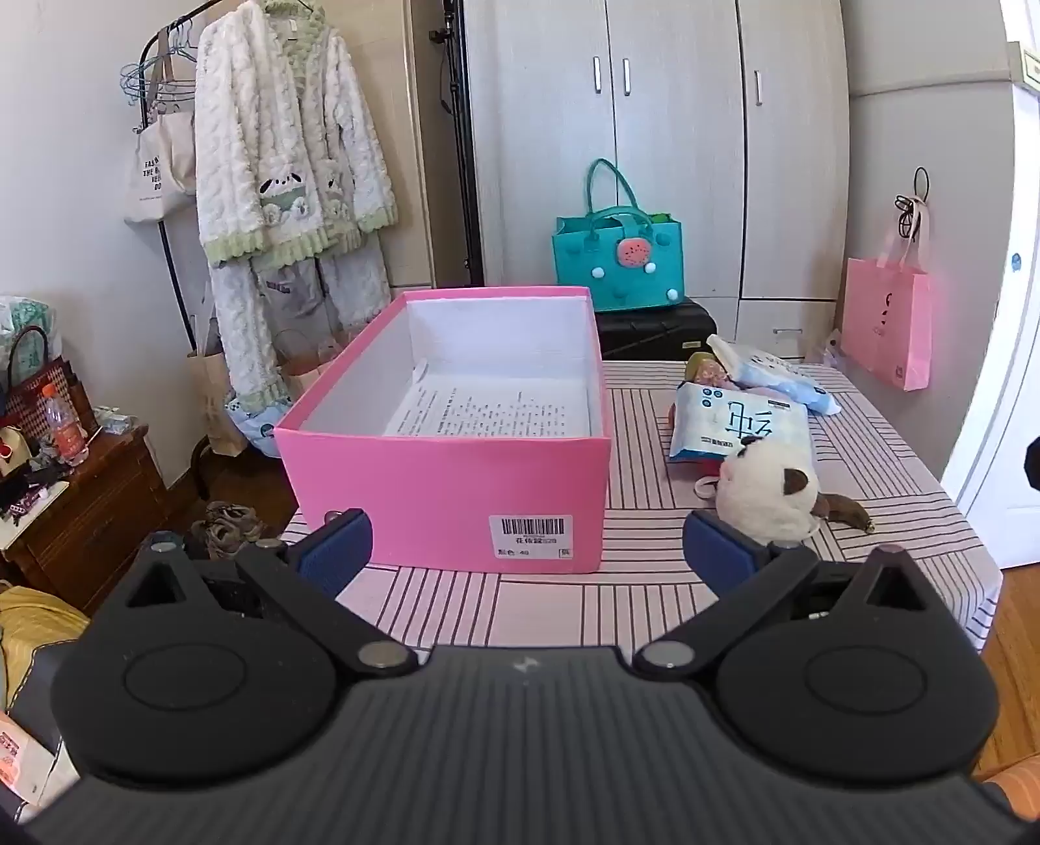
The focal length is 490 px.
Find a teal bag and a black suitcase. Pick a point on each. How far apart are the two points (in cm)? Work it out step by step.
Teal bag: pixel (623, 253), depth ≈ 100.3 cm
Black suitcase: pixel (673, 333), depth ≈ 106.0 cm
Offset across the image ≈ 20.7 cm
Depth offset = 106.0 − 100.3 = 5.7 cm
Distance = √(offset across the image² + depth offset²) = √(20.7² + 5.7²) = 21.5 cm
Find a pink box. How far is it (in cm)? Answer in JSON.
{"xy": [460, 420], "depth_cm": 47.9}
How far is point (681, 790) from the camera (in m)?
0.036
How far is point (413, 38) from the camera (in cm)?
102.8
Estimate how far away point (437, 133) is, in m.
1.249
